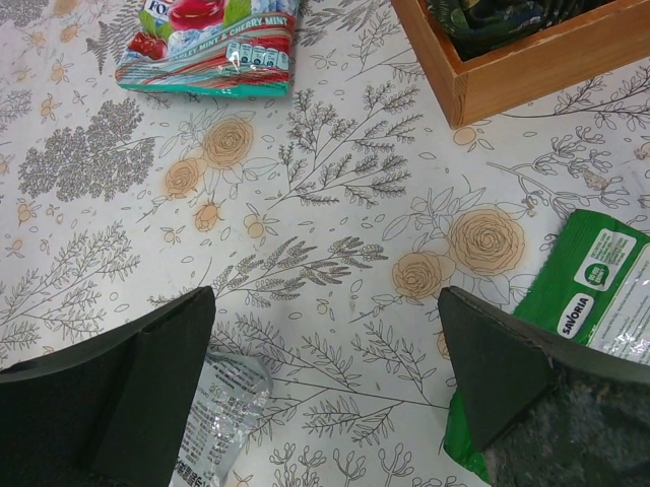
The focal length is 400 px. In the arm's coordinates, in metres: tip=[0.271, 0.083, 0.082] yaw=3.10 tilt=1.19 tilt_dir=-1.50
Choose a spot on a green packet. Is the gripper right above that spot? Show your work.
Green packet: at (587, 296)
Spot straight below the gripper: (366, 321)
Offset right in the picture ≈ 0.106 m
Offset up in the picture ≈ 0.005 m
Picture right, in the arm's axes = (cos(yaw), sin(yaw)) = (cos(3.10), sin(3.10)) = (-0.999, 0.042)
Picture up, in the arm's axes = (-sin(yaw), cos(yaw)) = (-0.042, -0.999)
Move = offset right · picture right + offset up · picture up = 0.106 · (-0.999, 0.042) + 0.005 · (-0.042, -0.999) = (-0.106, -0.001) m
New position = tip + move = (0.271, 0.083) + (-0.106, -0.001) = (0.165, 0.082) m
Length of the move = √((-0.106)² + (-0.001)²) = 0.106 m
Lined up (within 0.02 m)? 0.106 ≥ 0.02, so no
